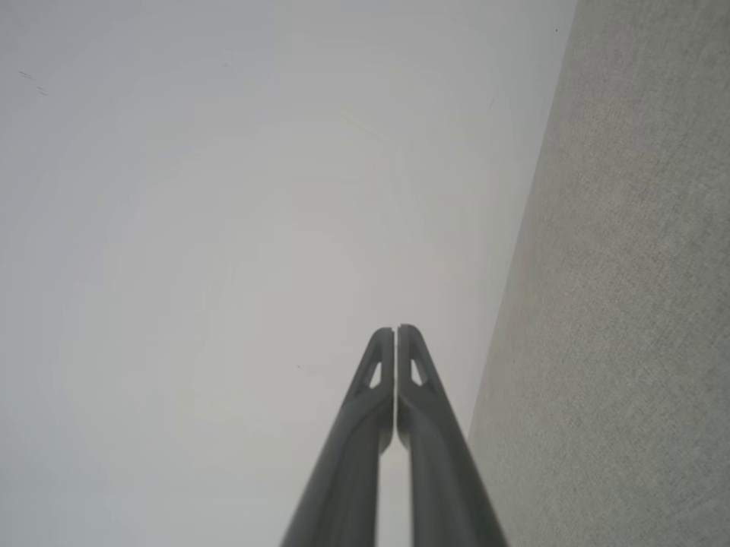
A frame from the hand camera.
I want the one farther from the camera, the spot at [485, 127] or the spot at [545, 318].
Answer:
The spot at [485, 127]
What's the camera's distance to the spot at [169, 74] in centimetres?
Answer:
Approximately 46.0 cm
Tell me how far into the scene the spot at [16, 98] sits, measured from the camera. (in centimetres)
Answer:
Approximately 46.7 cm
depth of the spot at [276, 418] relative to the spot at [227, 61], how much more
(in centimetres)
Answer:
Approximately 25.2 cm
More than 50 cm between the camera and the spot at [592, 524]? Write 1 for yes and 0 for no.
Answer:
0
